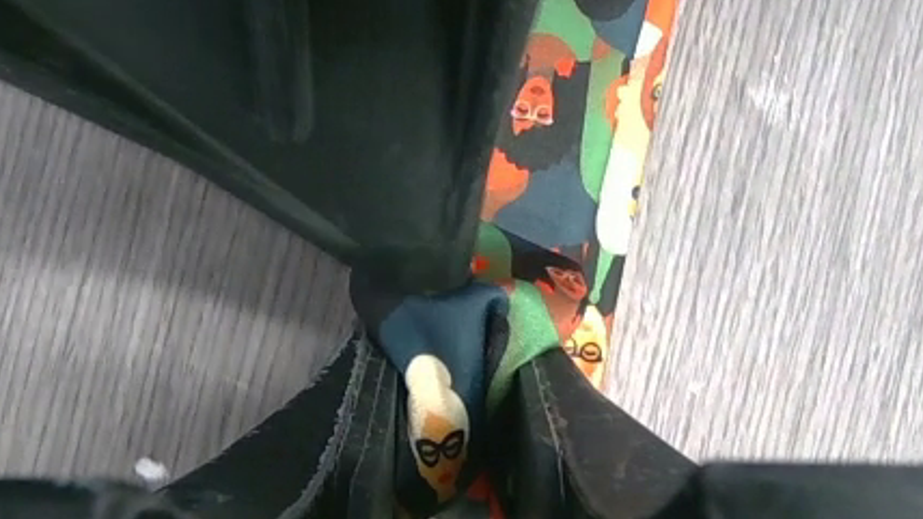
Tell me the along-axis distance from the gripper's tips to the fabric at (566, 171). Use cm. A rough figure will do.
Around 2 centimetres to go.
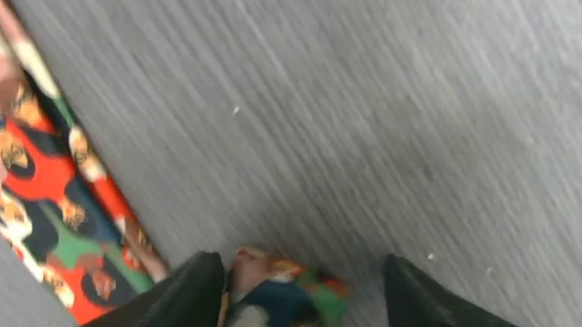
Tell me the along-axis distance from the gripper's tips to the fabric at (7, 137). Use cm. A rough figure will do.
Around 4 centimetres to go.
